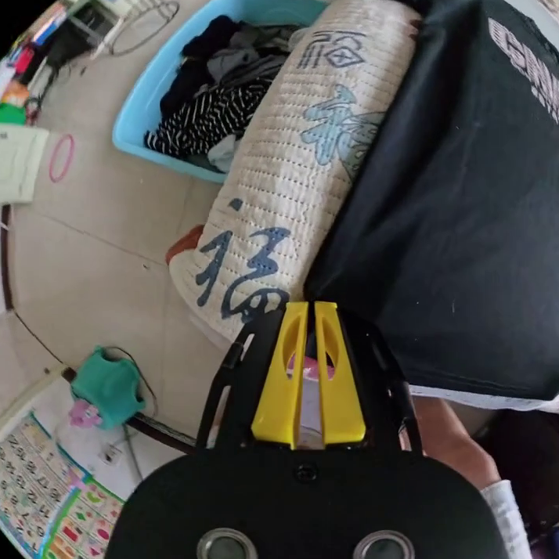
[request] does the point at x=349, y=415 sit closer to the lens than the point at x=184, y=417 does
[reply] Yes
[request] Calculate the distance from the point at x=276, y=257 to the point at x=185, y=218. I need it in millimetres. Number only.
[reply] 689
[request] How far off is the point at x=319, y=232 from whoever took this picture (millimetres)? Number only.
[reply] 173
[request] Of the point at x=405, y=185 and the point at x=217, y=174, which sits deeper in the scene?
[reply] point at x=217, y=174
